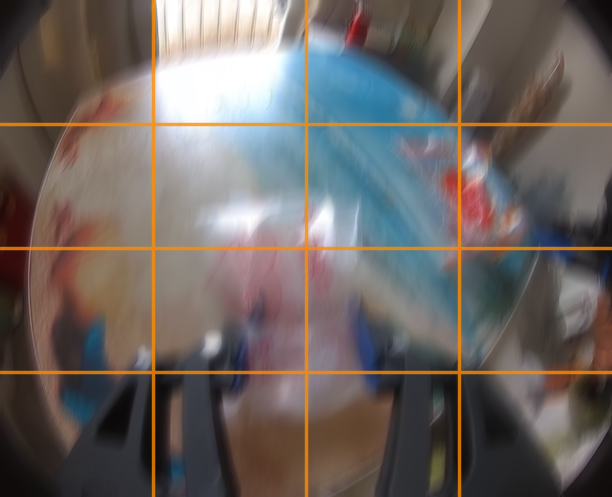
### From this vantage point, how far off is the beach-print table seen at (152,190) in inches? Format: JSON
{"estimate_in": 5.7}

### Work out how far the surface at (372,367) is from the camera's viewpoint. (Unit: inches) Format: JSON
{"estimate_in": 2.9}

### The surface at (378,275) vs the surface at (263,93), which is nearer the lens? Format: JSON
{"estimate": "surface at (378,275)"}

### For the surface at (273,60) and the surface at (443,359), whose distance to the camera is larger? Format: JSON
{"estimate": "surface at (273,60)"}

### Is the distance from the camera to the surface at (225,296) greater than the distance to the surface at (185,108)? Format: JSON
{"estimate": false}

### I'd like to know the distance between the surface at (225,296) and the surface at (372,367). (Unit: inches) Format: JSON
{"estimate_in": 3.4}

